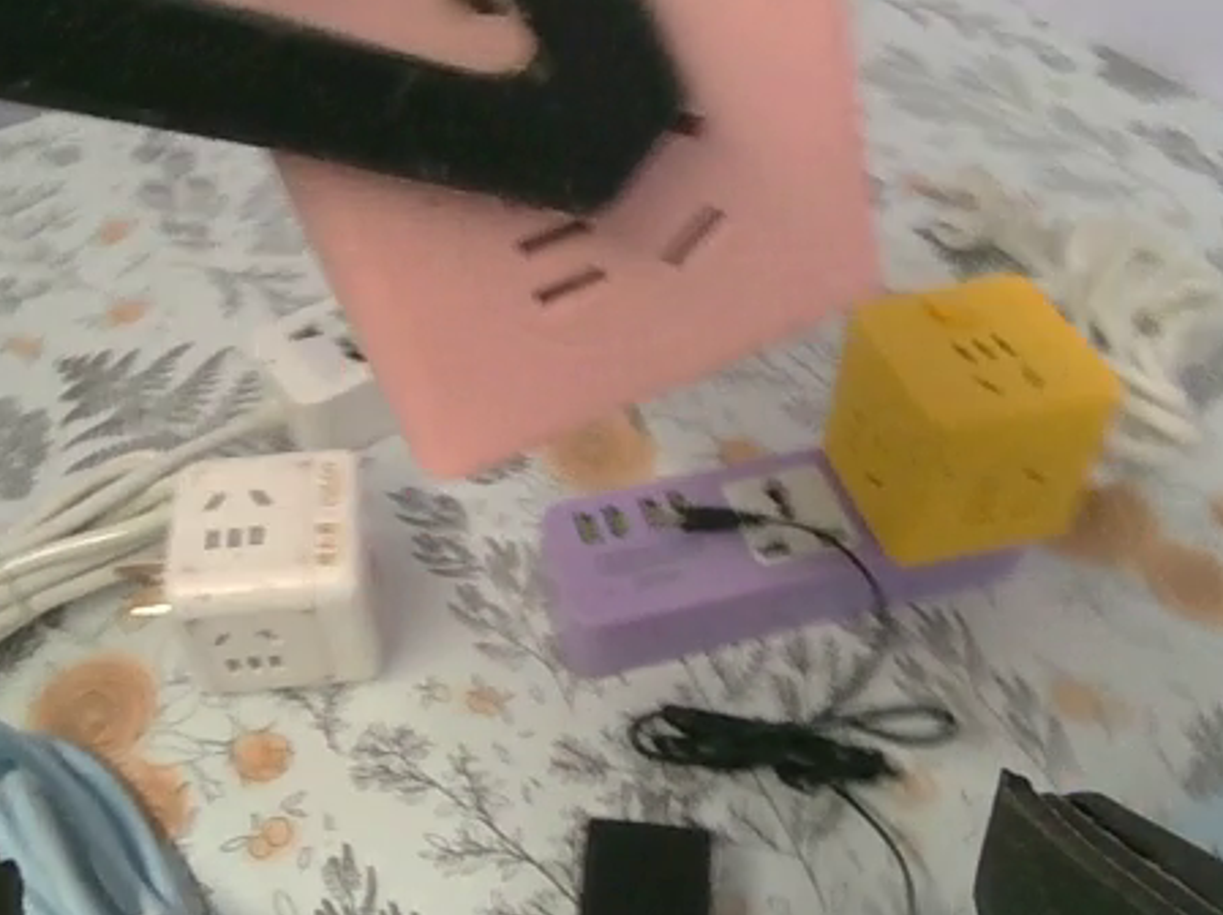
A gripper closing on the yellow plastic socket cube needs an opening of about 3.4 inches.
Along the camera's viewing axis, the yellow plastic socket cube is 12.7 inches out.
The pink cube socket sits 5.0 inches from the camera.
